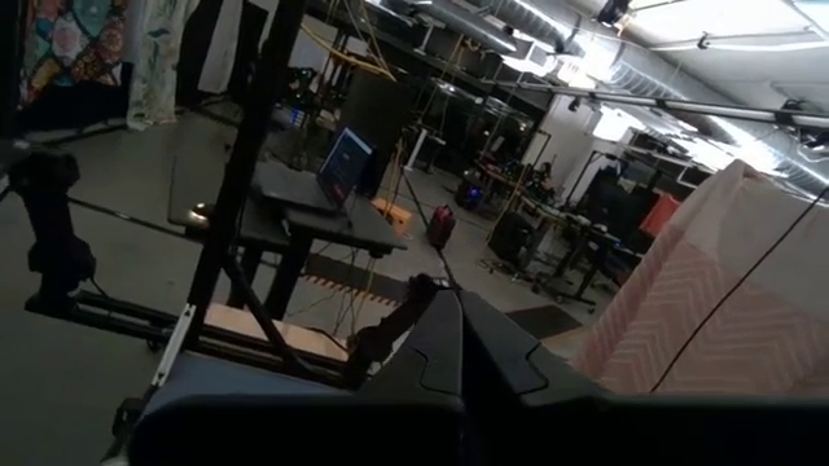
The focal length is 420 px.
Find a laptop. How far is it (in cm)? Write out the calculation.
Pixel: (345, 165)
Opposite edges: (273, 198), (368, 159)
Span in the image = √((368 − 273)² + (198 − 159)²) = 103 px
Actual span ≈ 34.6 cm
Depth = focal length × actual span / span in the image = 420 × 34.6 / 103 = 141.1 cm
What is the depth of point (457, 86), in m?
5.945
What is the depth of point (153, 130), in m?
4.512
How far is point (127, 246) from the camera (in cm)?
257.3
